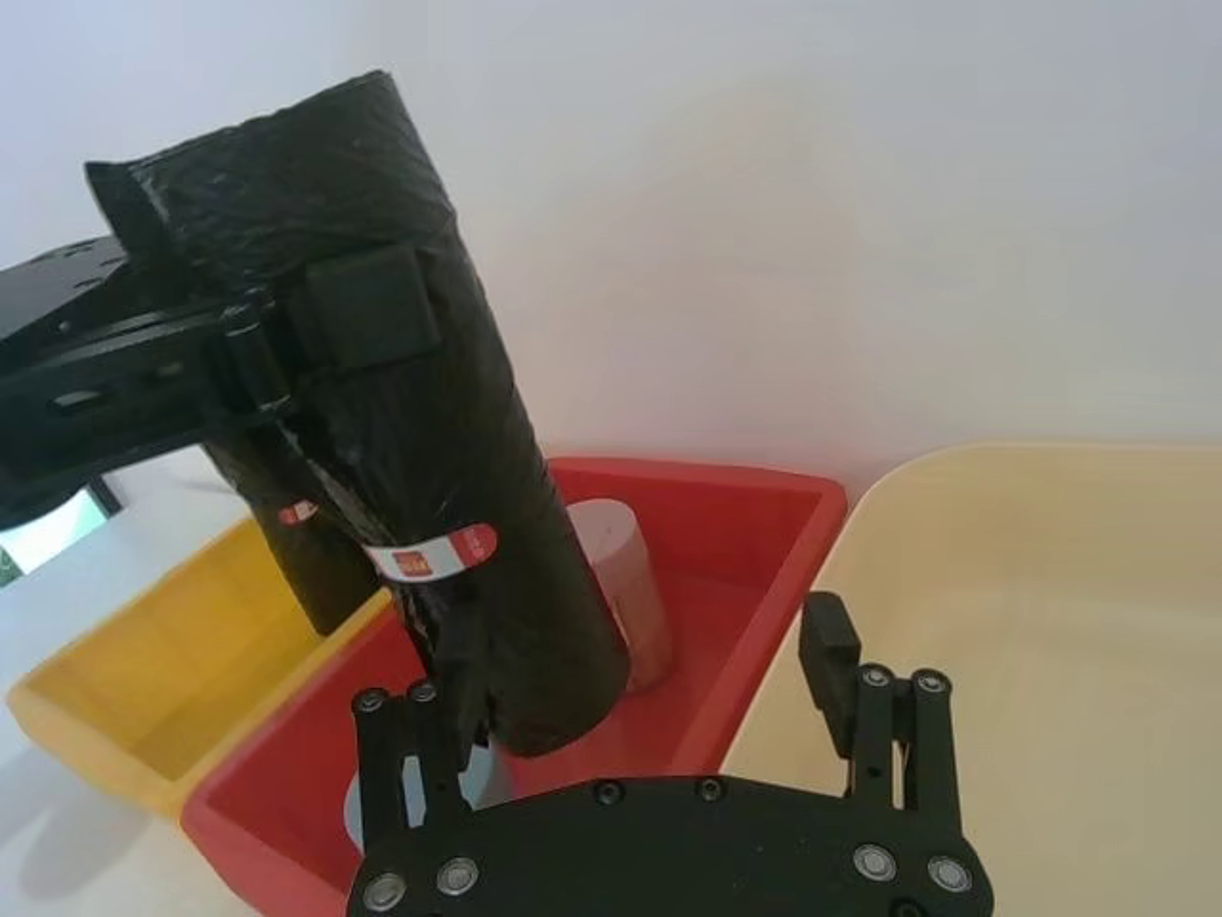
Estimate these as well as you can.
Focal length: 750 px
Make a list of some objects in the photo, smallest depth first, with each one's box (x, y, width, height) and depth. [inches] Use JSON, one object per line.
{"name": "beige plastic bin", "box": [726, 445, 496, 472], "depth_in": 12.7}
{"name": "pink cylinder", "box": [569, 499, 105, 193], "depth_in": 12.9}
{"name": "red plastic bin", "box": [181, 458, 665, 459], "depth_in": 15.0}
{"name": "yellow plastic bin", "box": [8, 520, 382, 300], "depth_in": 16.6}

